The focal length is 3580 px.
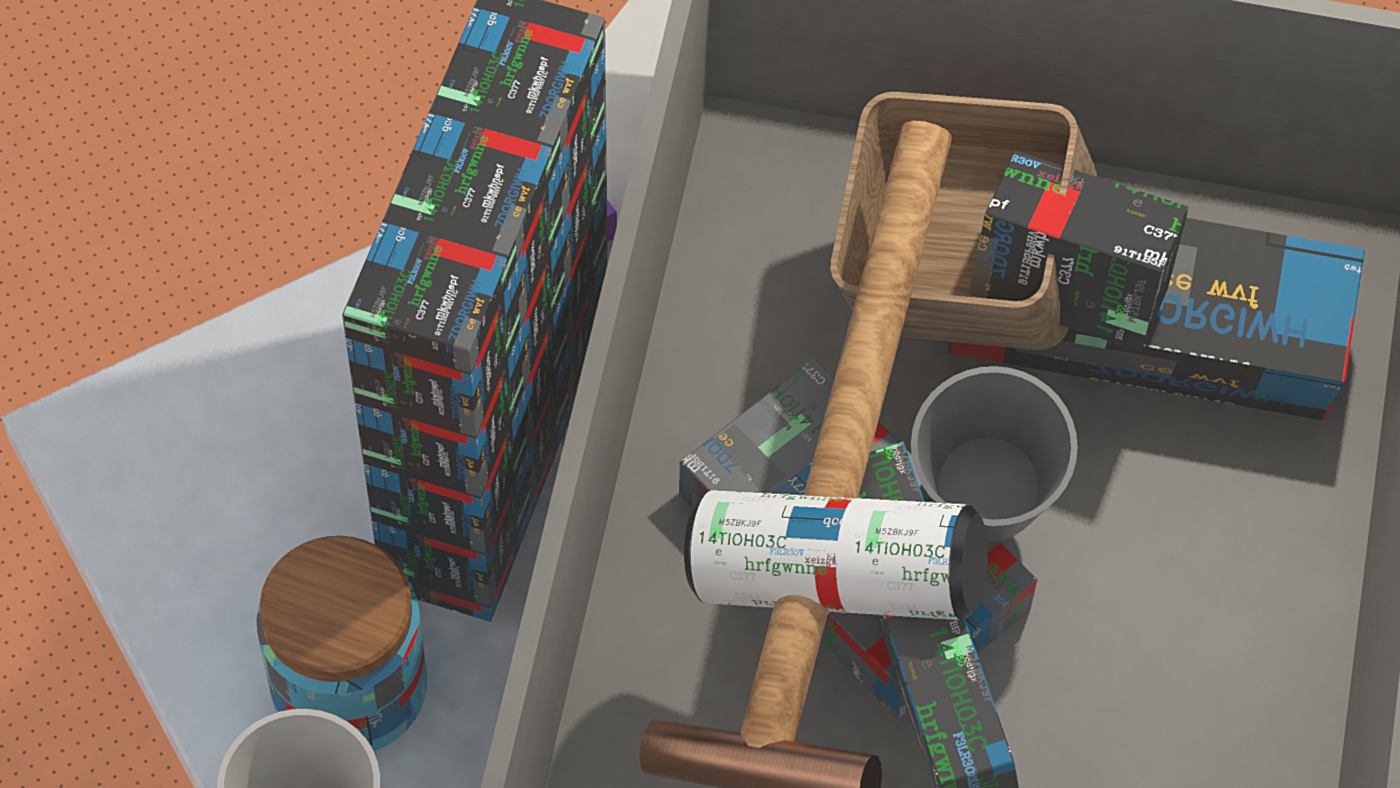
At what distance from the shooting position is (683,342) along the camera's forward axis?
1870 millimetres

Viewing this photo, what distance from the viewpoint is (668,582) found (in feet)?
5.92

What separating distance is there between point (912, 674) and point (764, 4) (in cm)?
40.1

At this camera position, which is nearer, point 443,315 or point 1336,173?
point 443,315

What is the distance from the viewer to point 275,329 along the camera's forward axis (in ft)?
6.14

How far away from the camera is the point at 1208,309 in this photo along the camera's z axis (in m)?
1.80

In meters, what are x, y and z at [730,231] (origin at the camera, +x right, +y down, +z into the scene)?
(0.016, -0.086, 1.902)

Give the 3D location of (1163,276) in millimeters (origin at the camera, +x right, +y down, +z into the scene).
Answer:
(224, -57, 1732)

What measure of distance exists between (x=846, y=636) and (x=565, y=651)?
0.456 ft

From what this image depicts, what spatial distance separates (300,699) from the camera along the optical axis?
1703 mm

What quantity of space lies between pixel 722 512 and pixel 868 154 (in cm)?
22.7

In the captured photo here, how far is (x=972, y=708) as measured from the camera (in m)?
1.63

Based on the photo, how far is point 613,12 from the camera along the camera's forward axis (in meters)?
2.71

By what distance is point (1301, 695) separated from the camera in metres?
1.78

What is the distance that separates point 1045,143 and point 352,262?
373 millimetres

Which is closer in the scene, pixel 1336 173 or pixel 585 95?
pixel 585 95

